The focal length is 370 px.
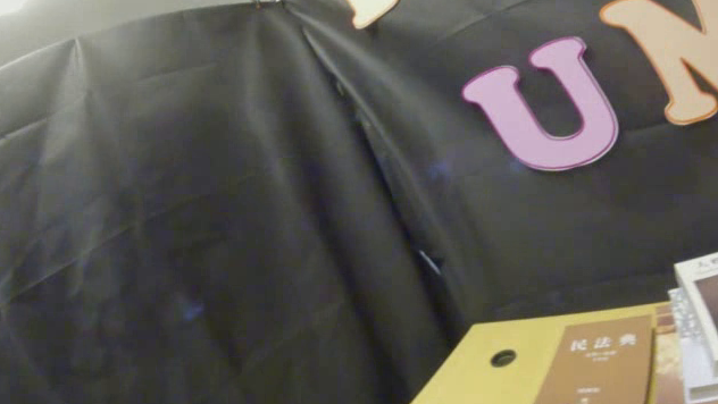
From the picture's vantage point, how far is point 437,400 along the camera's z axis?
0.58 m

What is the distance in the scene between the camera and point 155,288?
2.086 ft

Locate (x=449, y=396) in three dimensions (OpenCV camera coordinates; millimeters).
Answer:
(160, 398, 568)

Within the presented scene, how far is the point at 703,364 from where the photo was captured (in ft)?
0.80

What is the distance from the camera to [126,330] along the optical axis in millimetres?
568

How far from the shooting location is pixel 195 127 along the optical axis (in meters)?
0.84

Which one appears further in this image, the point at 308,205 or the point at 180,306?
the point at 308,205

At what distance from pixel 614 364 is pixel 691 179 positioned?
17.32 inches

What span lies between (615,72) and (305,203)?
0.76 metres

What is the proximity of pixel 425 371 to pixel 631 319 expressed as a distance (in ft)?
1.85

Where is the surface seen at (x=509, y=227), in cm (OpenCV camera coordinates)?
(35.6, 5.9, 83.8)

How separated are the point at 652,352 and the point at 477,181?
0.60 metres

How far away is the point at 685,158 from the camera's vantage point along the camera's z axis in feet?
1.63

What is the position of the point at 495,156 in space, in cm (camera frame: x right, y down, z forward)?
(30.9, -13.4, 82.2)

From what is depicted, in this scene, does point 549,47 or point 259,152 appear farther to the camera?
point 259,152

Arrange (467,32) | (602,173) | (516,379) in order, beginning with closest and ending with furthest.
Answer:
(516,379) < (602,173) < (467,32)

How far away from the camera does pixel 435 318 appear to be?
3.006ft

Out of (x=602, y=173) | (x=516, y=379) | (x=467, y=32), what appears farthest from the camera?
(x=467, y=32)

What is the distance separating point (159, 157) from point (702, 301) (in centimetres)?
102.9

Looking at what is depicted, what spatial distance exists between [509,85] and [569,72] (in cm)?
14.6

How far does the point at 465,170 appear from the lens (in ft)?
2.94

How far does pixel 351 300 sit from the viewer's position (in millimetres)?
850

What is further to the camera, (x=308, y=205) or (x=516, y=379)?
(x=308, y=205)
